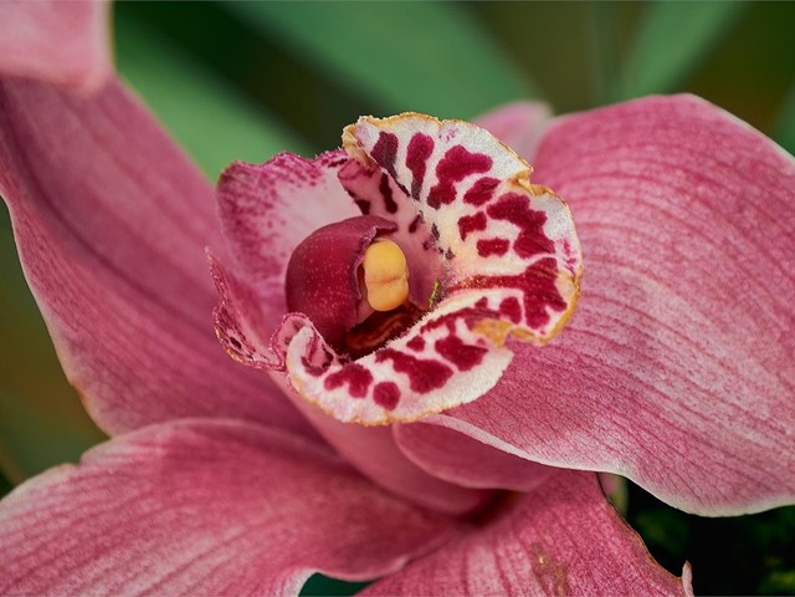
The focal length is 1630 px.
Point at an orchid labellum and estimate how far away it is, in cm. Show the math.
Location: (396, 268)
Opposite edges: (220, 290), (578, 243)
Span in the image = √((578 − 220)² + (290 − 243)²) = 361 px
Actual span ≈ 2.7 cm
Distance from the camera = focal length × actual span ÷ span in the image = 1630 × 2.7 ÷ 361 = 12.2 cm
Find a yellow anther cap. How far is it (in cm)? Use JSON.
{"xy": [385, 275], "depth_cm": 12.5}
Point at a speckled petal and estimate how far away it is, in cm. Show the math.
Location: (472, 266)
Opposite edges: (385, 423), (499, 144)
Span in the image = √((499 − 385)² + (423 − 144)²) = 301 px
Actual span ≈ 2.2 cm
Distance from the camera = focal length × actual span ÷ span in the image = 1630 × 2.2 ÷ 301 = 11.9 cm
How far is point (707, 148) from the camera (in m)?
0.130
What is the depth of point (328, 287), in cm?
12.7
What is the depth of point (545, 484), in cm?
13.1
